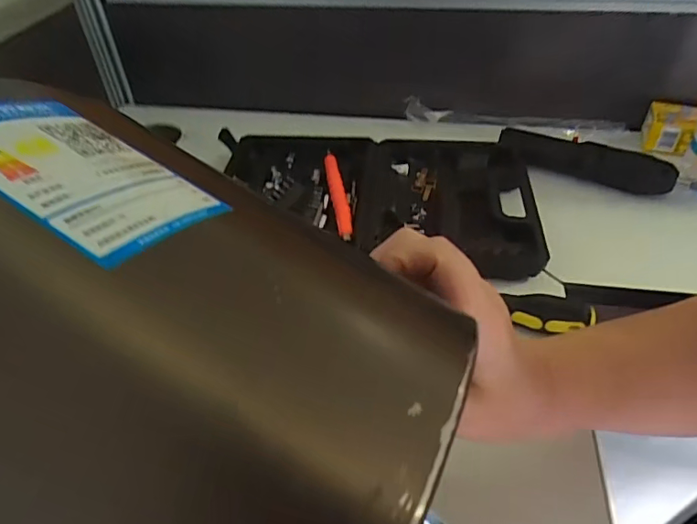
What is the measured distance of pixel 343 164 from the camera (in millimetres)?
599

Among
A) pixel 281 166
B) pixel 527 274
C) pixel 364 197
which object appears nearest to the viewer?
pixel 527 274

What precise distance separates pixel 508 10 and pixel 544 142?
162 mm

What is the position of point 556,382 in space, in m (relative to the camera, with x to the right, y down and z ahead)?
(0.109, 0.063, 0.267)

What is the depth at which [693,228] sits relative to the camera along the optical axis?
55.6 centimetres

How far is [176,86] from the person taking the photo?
0.80m

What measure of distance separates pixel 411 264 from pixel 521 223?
0.31 meters

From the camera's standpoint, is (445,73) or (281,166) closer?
(281,166)

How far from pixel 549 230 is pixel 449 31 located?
28.4 cm

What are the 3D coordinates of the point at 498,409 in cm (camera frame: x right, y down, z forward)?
(6.7, 6.6, 22.8)

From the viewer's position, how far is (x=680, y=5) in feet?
1.82

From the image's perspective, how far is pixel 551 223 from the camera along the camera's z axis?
1.938ft

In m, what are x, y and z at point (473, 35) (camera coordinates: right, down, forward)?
(0.160, -0.290, 0.649)

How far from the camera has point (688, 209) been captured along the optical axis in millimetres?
549

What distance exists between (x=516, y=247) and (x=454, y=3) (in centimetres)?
31.5

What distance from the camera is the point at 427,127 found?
0.70 m

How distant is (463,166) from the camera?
60.0cm

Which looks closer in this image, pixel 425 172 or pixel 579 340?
pixel 579 340

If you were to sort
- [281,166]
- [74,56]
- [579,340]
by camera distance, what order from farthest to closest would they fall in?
[74,56], [281,166], [579,340]

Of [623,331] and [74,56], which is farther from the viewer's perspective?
[74,56]

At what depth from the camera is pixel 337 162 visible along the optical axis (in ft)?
1.94

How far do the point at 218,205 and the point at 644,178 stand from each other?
0.55 meters

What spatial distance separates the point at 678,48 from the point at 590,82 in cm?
9.6
